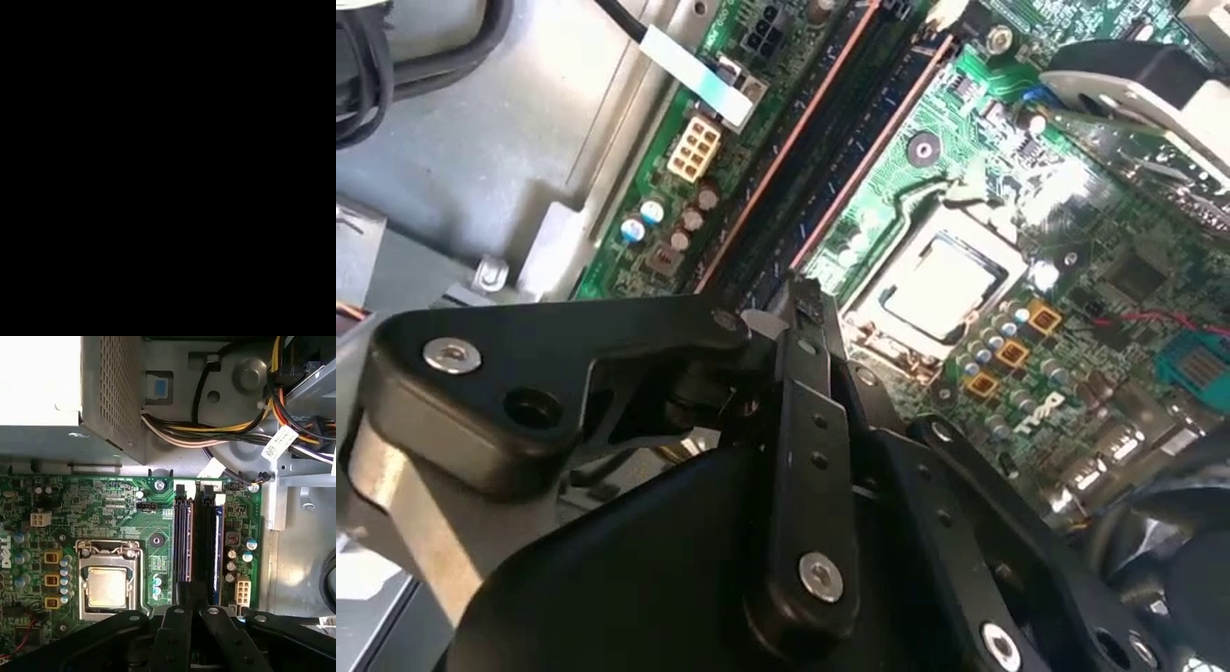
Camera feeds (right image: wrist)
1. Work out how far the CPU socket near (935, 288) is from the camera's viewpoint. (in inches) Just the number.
8.4
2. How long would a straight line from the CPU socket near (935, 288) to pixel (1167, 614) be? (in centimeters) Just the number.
13.3
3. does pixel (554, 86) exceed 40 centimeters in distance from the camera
nope
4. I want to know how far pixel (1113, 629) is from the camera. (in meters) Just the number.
0.079
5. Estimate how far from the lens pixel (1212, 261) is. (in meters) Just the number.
0.217
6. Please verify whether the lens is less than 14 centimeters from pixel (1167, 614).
nope
